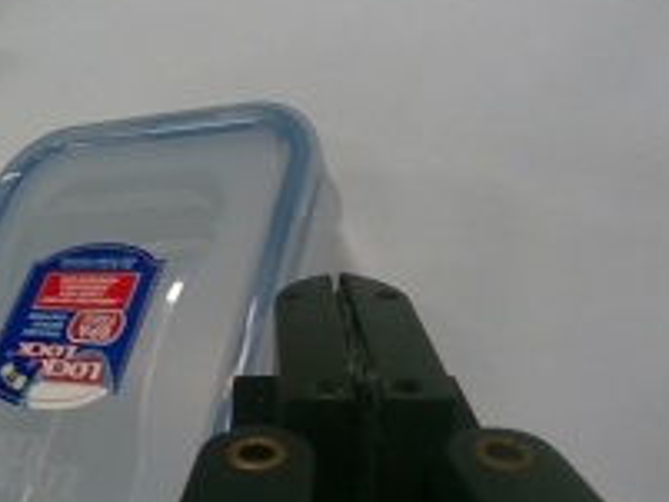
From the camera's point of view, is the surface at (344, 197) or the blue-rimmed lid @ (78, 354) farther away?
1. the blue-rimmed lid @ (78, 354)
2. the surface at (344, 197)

2

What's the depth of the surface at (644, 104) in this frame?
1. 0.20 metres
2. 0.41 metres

1

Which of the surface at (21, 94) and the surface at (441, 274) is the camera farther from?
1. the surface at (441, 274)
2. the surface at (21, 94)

2

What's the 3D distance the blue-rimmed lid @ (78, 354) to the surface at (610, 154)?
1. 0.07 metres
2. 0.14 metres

2

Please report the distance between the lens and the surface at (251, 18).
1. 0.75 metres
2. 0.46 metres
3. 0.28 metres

3

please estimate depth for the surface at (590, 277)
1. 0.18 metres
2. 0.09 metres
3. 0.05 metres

1

